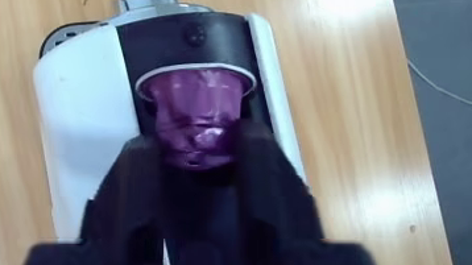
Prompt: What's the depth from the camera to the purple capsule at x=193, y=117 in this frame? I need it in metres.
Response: 0.108

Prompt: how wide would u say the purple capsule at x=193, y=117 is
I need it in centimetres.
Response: 2.5

